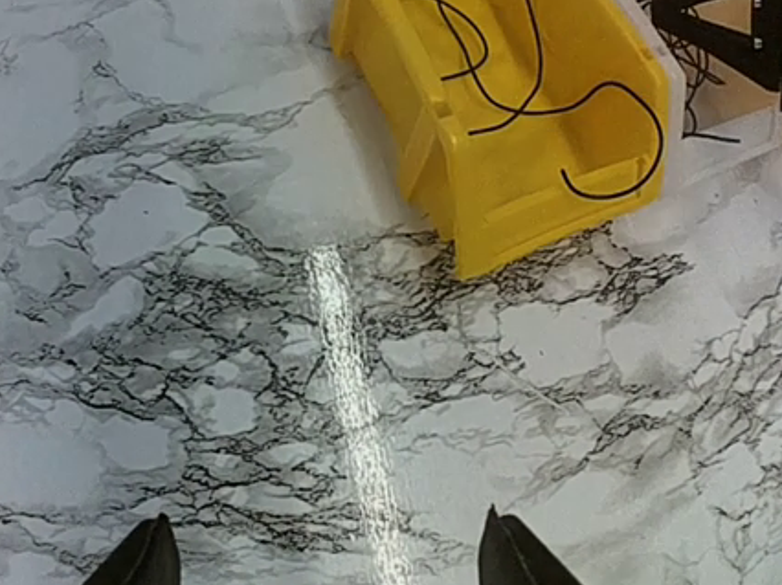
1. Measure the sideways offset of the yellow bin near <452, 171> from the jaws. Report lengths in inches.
2.0 inches to the right
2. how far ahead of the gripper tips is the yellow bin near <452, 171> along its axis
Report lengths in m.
0.171 meters
